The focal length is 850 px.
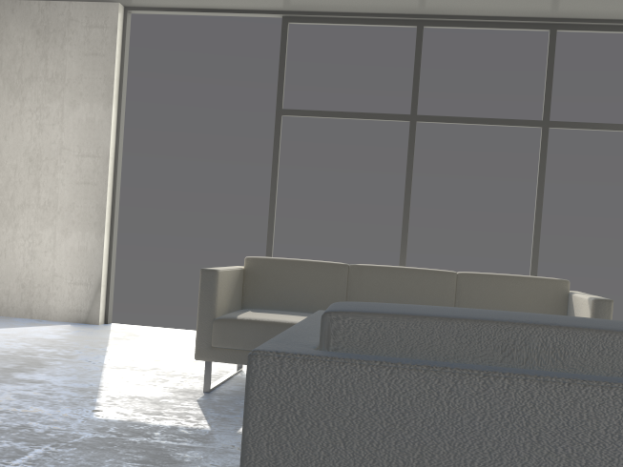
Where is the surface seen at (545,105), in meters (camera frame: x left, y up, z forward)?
(-1.71, 0.93, 6.30)

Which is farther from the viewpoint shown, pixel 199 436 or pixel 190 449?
pixel 199 436

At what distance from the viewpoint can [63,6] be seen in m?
6.61

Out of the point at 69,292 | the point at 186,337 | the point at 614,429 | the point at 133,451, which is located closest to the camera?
the point at 614,429

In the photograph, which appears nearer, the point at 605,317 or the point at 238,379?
the point at 605,317

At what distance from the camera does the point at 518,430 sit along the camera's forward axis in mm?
1068

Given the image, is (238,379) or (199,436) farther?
(238,379)

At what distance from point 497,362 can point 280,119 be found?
553 centimetres

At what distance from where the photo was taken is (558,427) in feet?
3.48

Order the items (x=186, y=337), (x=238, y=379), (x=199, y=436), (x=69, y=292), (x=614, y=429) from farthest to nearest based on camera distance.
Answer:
(x=69, y=292)
(x=186, y=337)
(x=238, y=379)
(x=199, y=436)
(x=614, y=429)

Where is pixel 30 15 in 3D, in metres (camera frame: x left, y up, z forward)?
(2.21, 1.71, 6.65)

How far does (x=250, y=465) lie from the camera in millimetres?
1109

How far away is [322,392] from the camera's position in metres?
1.10

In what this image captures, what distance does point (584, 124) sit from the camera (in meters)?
6.26

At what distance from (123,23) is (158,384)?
357 centimetres

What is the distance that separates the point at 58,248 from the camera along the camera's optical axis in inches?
259

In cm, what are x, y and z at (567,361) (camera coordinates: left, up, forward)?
(-34, -17, 113)

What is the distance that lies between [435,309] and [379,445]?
22cm

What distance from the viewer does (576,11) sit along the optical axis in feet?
19.9

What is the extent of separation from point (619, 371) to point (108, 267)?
5.88 meters

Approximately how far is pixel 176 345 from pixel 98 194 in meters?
1.57

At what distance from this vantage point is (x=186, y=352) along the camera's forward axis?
535cm

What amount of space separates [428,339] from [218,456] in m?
1.85
